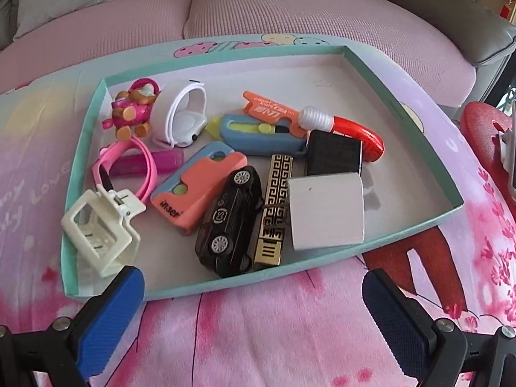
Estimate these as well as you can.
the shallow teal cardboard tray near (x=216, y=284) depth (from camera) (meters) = 0.131
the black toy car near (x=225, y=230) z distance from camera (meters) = 0.143
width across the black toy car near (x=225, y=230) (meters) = 0.031
